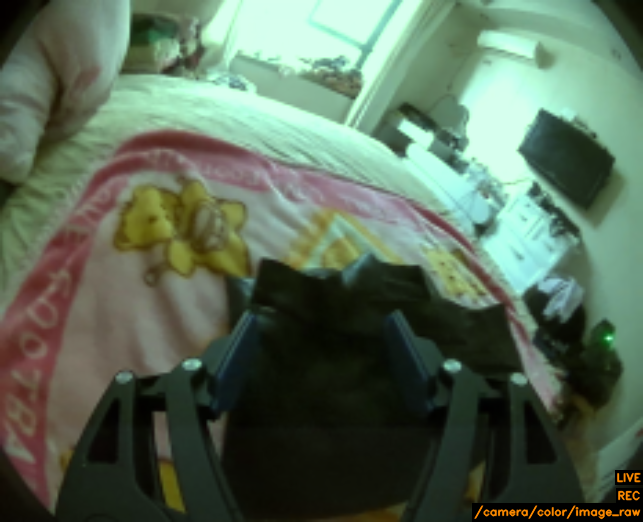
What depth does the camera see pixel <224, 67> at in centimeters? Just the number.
167.5

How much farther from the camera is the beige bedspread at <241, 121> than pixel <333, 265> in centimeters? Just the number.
37.6

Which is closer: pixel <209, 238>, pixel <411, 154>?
pixel <209, 238>

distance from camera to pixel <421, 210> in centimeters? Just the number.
72.8

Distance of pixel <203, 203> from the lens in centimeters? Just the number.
32.6

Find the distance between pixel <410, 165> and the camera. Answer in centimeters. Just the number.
212.8

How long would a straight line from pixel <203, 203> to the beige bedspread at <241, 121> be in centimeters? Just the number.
59.4

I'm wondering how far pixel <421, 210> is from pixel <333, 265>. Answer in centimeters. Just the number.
48.6

